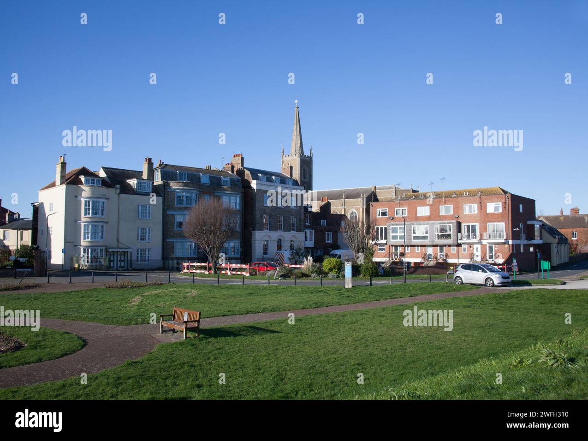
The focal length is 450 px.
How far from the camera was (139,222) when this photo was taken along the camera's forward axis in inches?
1886

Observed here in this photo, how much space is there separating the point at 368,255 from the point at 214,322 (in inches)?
901

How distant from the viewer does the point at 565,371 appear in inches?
306

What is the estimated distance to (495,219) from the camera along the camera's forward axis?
159 feet

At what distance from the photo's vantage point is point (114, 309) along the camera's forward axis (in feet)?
63.1

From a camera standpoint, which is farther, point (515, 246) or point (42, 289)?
point (515, 246)

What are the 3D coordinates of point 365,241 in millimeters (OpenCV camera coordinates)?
(7026, 2077, 44502)

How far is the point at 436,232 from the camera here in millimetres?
52515

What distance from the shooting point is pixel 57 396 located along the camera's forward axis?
8.08m

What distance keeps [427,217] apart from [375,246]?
7722mm

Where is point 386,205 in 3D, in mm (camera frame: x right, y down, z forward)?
(11818, -1968, 57368)

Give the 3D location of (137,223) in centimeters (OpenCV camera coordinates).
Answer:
(-1668, 37, 4774)

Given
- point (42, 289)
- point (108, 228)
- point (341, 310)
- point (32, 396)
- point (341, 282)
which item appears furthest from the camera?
point (108, 228)

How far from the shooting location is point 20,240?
58149 millimetres

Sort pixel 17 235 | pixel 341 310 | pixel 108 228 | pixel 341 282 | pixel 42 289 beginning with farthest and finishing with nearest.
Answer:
pixel 17 235 → pixel 108 228 → pixel 341 282 → pixel 42 289 → pixel 341 310

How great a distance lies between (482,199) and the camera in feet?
162

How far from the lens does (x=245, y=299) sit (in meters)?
22.3

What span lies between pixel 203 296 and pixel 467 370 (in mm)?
16444

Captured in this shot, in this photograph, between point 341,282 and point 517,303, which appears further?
point 341,282

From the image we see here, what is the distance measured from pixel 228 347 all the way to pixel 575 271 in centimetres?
4433

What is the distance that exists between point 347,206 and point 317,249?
1156cm

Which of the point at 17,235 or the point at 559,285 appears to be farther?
the point at 17,235
